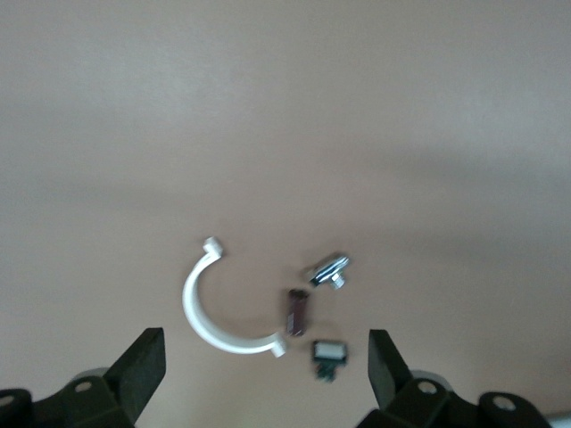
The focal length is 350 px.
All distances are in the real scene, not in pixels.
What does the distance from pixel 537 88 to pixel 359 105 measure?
209 millimetres

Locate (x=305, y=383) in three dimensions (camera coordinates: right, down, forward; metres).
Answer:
(0.027, 0.262, 0.542)

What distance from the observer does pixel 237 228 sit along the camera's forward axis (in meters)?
0.48

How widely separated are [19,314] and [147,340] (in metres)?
0.55

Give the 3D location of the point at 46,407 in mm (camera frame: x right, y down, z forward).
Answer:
(-73, 58, 104)

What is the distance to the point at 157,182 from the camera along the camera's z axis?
1.519 ft

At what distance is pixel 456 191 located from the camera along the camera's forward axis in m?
0.45

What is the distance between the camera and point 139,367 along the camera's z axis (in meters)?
0.13

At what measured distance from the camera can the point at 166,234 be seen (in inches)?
19.04

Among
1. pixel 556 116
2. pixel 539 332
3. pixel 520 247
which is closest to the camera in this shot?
pixel 556 116

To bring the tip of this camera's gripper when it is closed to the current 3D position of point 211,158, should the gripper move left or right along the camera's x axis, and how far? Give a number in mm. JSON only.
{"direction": "left", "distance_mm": 89}

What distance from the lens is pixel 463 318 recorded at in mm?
496

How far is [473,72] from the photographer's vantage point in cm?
40.5

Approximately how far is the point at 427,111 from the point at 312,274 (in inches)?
10.09

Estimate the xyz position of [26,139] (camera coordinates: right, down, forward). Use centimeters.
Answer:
(-34.8, -10.4, 45.5)

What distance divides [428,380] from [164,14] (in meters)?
0.46

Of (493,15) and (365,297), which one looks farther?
(365,297)

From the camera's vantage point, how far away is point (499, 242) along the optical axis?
1.514 ft

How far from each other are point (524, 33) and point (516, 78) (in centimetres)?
4.7

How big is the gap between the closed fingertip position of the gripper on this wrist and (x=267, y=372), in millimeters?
418

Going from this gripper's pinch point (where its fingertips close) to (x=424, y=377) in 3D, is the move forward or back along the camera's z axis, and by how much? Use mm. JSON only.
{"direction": "back", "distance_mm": 52}

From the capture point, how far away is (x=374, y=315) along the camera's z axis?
502 millimetres

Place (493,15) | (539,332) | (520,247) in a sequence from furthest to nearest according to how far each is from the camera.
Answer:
(539,332)
(520,247)
(493,15)

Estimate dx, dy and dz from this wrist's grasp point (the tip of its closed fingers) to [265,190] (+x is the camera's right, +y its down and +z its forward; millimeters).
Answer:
(-20, -99, 294)

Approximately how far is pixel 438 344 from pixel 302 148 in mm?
352

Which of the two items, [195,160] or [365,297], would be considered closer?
[195,160]
